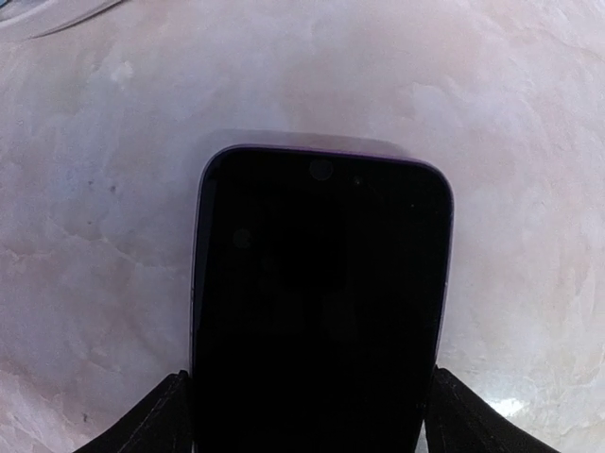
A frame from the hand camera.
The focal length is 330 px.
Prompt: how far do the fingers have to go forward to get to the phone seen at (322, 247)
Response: Along the tool axis, the phone sits beyond the tool tip by 1.7 cm.

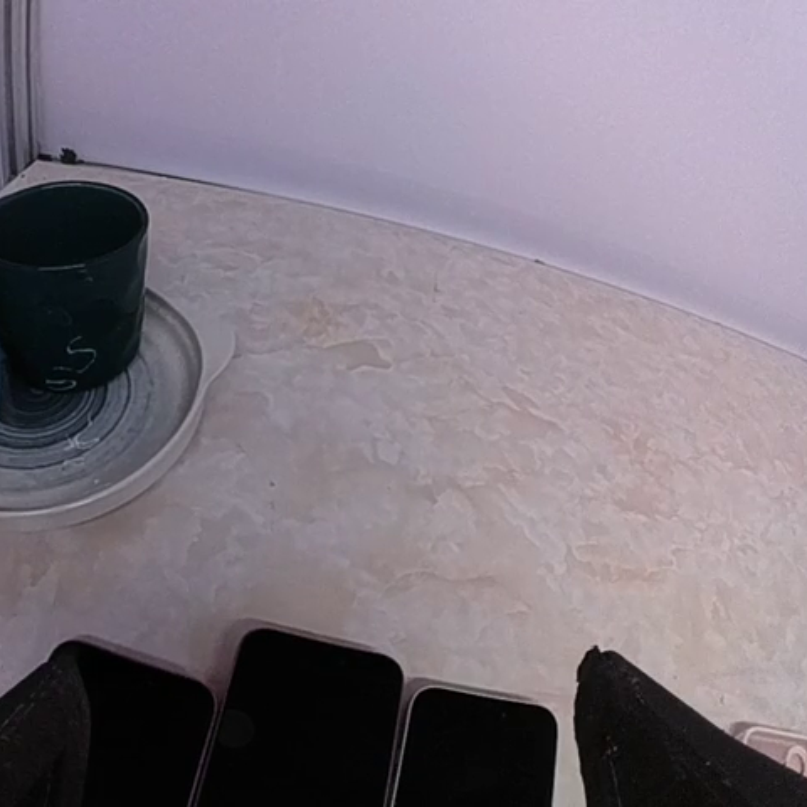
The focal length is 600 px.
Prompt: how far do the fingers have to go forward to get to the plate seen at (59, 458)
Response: Along the tool axis, the plate seen at (59, 458) sits beyond the tool tip by 17.2 cm.

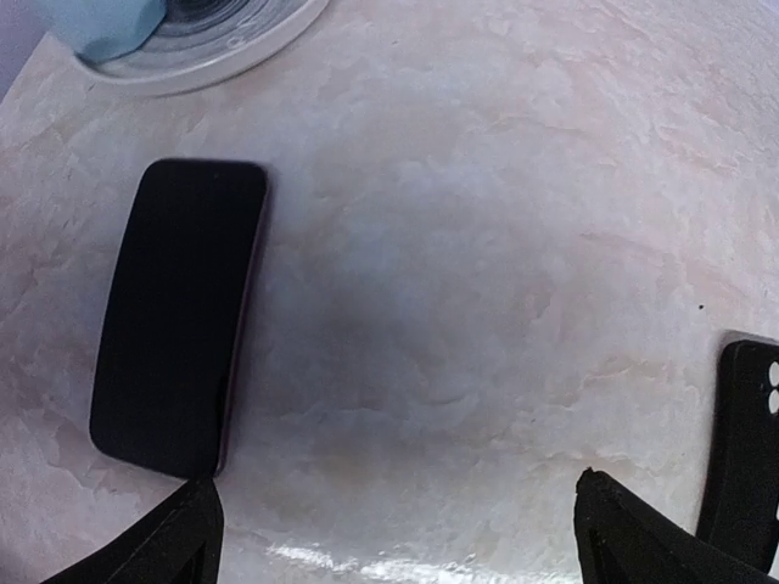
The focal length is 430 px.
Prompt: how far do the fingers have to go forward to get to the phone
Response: Along the tool axis, the phone sits beyond the tool tip by 9.4 cm.

